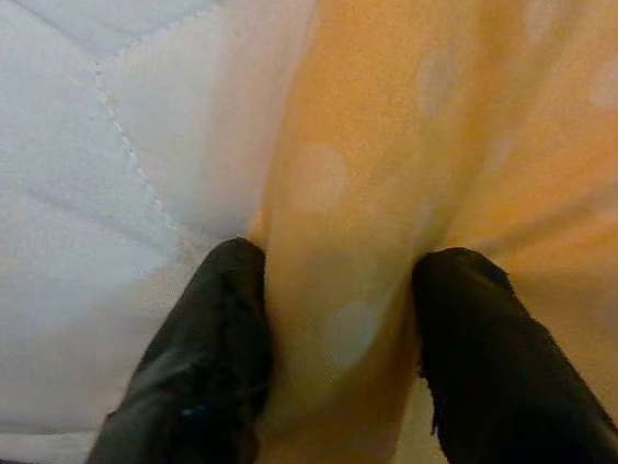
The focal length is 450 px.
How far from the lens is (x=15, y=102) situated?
0.080 meters

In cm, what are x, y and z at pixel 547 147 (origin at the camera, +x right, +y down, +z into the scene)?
(4.8, -1.7, 9.0)

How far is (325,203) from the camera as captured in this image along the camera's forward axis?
7.0 cm

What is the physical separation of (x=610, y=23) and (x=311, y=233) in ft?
0.223

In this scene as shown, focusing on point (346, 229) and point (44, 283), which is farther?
point (44, 283)

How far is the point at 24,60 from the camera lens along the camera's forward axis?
0.078m

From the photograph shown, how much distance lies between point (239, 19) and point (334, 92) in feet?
0.086

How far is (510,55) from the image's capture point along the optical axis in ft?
0.257

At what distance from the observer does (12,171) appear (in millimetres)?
84

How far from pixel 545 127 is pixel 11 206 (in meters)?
0.107

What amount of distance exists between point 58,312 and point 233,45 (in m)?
0.068

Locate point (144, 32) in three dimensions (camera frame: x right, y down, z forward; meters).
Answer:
(-0.030, -0.036, 0.079)

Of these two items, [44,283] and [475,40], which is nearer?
[475,40]

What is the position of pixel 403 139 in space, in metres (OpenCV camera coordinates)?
(0.015, -0.014, 0.069)

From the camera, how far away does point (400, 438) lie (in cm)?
8.9

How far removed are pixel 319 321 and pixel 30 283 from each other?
0.211 feet

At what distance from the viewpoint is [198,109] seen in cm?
8.5

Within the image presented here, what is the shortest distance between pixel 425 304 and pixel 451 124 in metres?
0.031

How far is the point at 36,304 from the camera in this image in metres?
0.095

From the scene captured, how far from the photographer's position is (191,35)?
0.266ft
